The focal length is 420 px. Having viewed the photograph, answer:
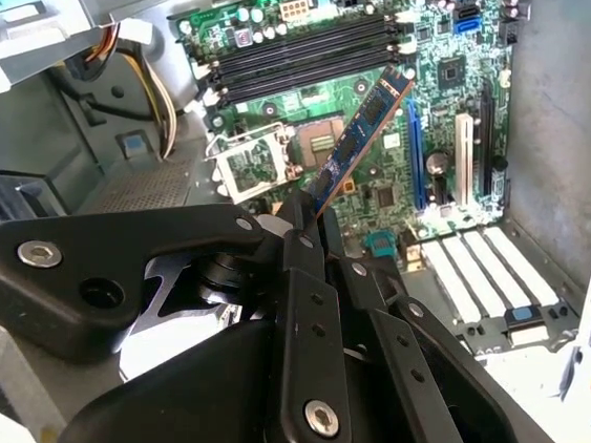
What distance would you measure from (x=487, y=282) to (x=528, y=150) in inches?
4.52

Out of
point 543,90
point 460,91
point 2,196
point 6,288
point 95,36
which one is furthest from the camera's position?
point 460,91

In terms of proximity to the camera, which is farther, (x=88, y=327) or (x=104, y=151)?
(x=104, y=151)

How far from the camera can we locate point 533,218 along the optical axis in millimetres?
360

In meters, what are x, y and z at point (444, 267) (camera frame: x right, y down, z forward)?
(0.137, 0.042, 0.381)

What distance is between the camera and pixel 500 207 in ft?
1.31

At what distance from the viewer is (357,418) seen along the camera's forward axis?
0.07 meters

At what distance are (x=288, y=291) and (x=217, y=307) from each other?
0.093 feet

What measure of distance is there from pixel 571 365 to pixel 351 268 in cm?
58.0

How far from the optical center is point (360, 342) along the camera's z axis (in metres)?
0.09

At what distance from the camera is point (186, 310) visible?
0.342ft

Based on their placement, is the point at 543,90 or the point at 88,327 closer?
the point at 88,327

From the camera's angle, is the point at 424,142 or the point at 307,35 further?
the point at 424,142

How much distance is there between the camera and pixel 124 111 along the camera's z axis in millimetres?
338

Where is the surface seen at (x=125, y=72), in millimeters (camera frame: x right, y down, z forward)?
(-132, -115, 321)

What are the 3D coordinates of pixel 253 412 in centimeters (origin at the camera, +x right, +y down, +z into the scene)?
(-0.7, 3.1, 6.6)

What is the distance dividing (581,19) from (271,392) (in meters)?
0.29

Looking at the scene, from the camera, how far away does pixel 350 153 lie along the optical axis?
0.15 m

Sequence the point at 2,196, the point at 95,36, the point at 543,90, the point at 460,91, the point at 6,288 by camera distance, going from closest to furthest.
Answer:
the point at 6,288, the point at 2,196, the point at 95,36, the point at 543,90, the point at 460,91

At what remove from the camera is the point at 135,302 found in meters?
0.07

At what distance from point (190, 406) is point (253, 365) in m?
0.01

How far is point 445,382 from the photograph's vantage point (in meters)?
0.10

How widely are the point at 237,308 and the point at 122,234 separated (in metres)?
0.04
